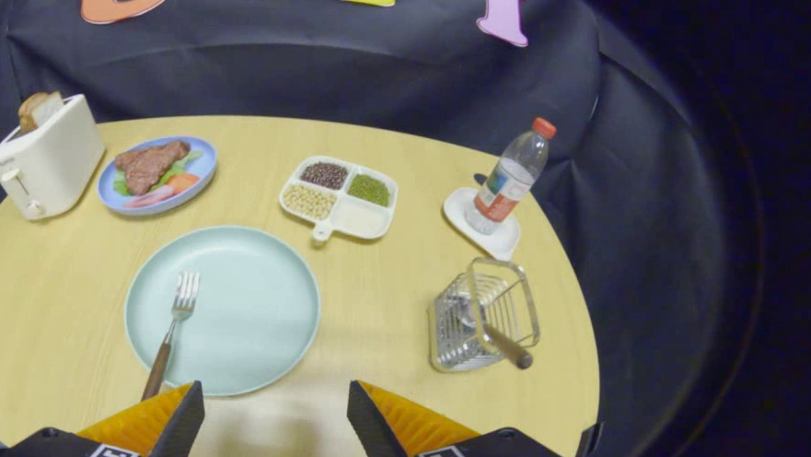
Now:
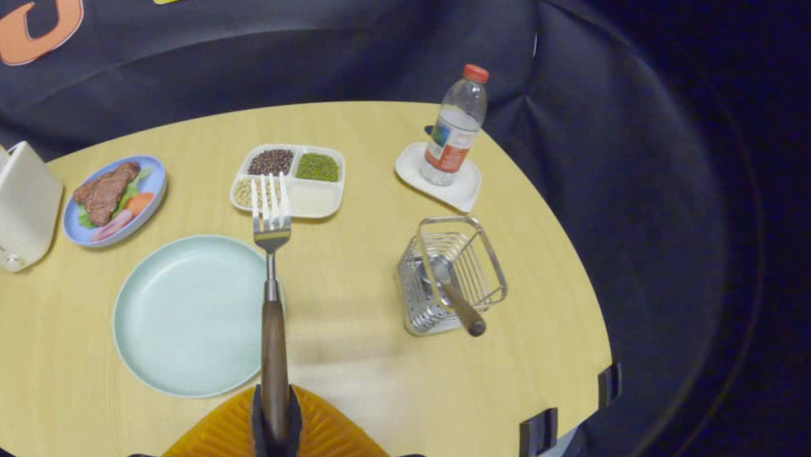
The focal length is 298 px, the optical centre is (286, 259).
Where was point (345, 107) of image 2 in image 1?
[403, 138]
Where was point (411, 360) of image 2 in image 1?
[426, 392]
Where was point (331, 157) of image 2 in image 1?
[384, 182]
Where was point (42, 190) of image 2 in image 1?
[85, 146]
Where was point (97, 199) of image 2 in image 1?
[139, 168]
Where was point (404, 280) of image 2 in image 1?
[438, 316]
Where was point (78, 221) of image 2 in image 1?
[113, 185]
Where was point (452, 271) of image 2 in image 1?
[484, 315]
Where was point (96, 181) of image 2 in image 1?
[143, 150]
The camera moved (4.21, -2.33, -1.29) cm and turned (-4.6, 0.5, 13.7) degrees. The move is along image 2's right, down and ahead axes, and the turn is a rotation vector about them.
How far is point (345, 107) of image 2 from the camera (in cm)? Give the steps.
Match in image 1: (403, 138)
Lens distortion: too large to triangulate
Depth ≈ 56.0 cm
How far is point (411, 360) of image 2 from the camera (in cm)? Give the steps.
Match in image 1: (426, 392)
Lens distortion: too large to triangulate
Depth ≈ 27.8 cm
